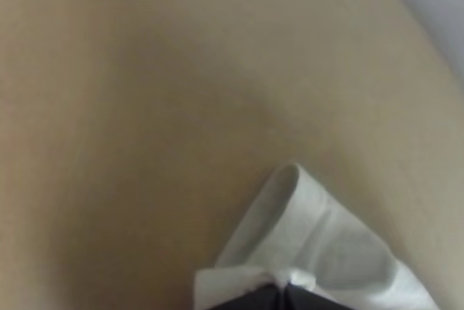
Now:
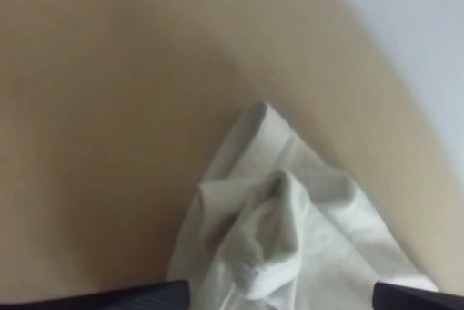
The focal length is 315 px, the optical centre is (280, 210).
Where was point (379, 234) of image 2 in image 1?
[419, 305]
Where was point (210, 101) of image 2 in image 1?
[236, 158]
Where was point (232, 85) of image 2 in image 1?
[265, 134]
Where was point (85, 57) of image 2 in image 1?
[84, 109]
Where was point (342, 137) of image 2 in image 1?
[395, 188]
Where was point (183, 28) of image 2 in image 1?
[206, 62]
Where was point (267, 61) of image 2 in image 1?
[313, 99]
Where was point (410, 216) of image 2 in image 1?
[460, 270]
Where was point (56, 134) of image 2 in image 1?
[55, 205]
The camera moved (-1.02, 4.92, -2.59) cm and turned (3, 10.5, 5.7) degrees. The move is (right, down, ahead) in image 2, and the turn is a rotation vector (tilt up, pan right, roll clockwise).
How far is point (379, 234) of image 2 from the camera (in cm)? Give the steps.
Same point in image 1: (419, 305)
Lens distortion: too large to triangulate
Depth by eye ≈ 22.9 cm
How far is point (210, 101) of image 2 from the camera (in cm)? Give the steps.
Same point in image 1: (236, 158)
Lens distortion: too large to triangulate
Depth by eye ≈ 17.2 cm
